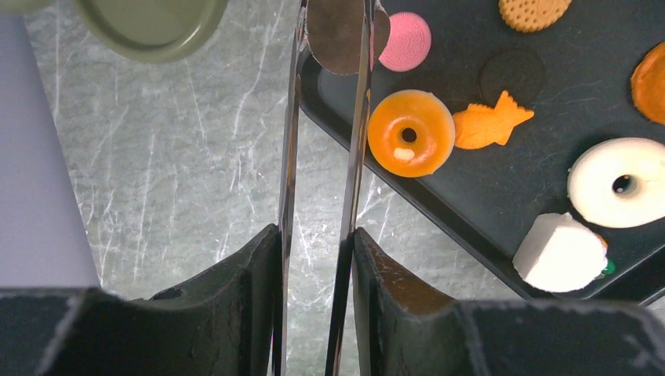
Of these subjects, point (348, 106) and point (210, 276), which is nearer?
point (210, 276)

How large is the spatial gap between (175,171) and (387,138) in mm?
234

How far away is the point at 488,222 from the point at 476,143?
7.8 centimetres

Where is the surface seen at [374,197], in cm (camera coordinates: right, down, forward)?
(4.0, 0.7, 32.0)

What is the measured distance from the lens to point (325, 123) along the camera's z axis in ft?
0.945

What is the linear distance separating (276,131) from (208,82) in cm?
8.2

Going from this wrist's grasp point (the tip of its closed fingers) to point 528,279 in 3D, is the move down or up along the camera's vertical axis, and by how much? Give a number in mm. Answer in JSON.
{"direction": "down", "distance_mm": 54}

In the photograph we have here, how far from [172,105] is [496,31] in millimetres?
305

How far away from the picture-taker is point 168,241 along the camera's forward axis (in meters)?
0.392

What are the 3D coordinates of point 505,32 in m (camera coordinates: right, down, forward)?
(0.134, -0.122, 0.259)

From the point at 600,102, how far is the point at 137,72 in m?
0.417

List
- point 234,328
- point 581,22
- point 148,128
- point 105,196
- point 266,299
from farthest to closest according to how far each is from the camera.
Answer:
point 105,196
point 148,128
point 581,22
point 266,299
point 234,328

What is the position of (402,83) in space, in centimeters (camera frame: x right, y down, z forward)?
(6.0, -9.0, 28.6)

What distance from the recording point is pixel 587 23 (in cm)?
24.6

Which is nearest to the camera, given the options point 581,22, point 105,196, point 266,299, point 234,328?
point 234,328

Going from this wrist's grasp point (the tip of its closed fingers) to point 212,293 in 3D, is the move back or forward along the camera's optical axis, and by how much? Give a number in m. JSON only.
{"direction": "back", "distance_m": 0.076}

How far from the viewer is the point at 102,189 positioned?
39.5cm

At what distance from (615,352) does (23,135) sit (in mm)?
514

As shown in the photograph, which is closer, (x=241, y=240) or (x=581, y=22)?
(x=581, y=22)

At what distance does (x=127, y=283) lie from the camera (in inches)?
16.81

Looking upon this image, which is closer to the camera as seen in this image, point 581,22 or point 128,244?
point 581,22

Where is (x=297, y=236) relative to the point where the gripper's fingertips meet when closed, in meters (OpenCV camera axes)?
(-0.029, 0.030, 0.201)

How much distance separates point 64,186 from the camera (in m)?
0.410

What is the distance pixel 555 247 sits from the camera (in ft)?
0.848

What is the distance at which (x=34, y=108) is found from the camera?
0.384 metres

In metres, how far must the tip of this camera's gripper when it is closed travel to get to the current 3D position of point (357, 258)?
0.040

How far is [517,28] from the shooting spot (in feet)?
0.824
